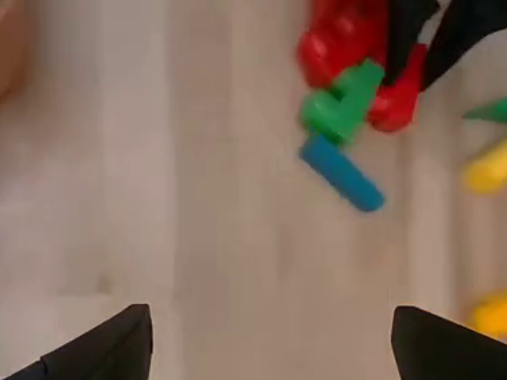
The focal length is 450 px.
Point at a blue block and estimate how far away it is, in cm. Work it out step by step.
Location: (322, 156)
Edge pixels: (307, 142), (379, 207)
Apparent span = sqrt((379 - 307)^2 + (207 - 142)^2) = 97 px
Actual span ≈ 7.4 cm
Depth = focal length * actual span / apparent span = 450 * 7.4 / 97 = 34.3 cm
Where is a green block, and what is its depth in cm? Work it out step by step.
Location: (337, 105)
Edge pixels: (322, 133), (362, 63)
Apparent span = sqrt((362 - 322)^2 + (133 - 63)^2) = 81 px
Actual span ≈ 5.8 cm
Depth = focal length * actual span / apparent span = 450 * 5.8 / 81 = 32.2 cm
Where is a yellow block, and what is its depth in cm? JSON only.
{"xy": [495, 167], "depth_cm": 37.6}
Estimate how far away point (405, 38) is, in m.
0.31
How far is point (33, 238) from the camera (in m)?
0.29
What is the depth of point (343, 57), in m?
0.32
